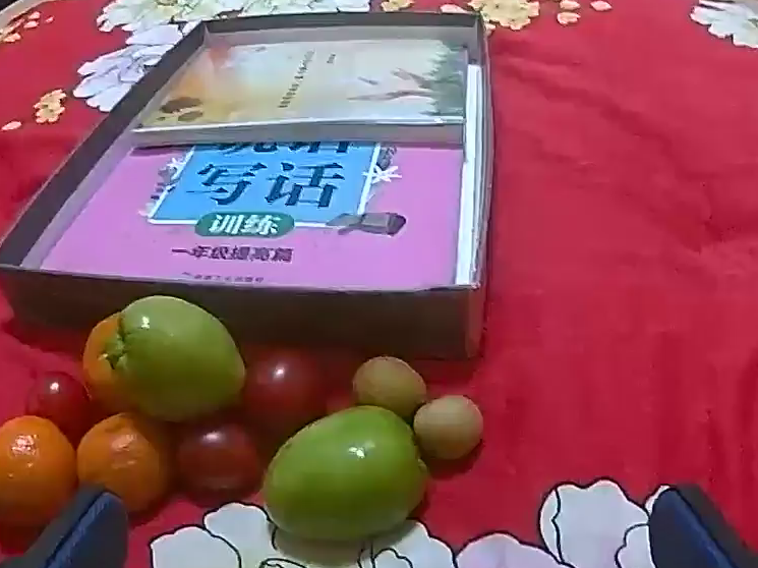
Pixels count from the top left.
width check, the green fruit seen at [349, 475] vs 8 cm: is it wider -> no
